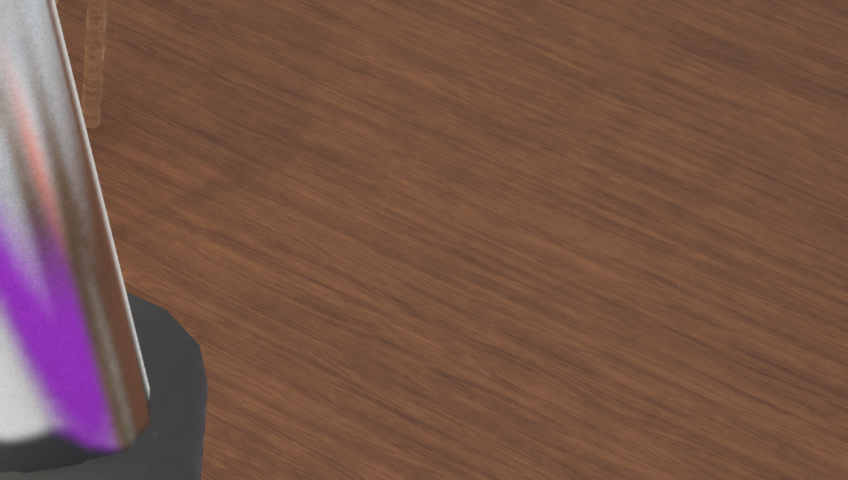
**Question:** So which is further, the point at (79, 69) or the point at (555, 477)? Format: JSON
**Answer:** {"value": "point at (79, 69)"}

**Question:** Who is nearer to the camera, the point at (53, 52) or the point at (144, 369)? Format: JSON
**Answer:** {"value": "point at (53, 52)"}

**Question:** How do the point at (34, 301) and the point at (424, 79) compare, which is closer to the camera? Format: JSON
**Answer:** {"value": "point at (34, 301)"}

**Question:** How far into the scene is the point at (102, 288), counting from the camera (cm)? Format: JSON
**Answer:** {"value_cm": 42.0}

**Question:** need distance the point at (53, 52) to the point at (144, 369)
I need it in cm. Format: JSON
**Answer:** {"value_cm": 12.9}

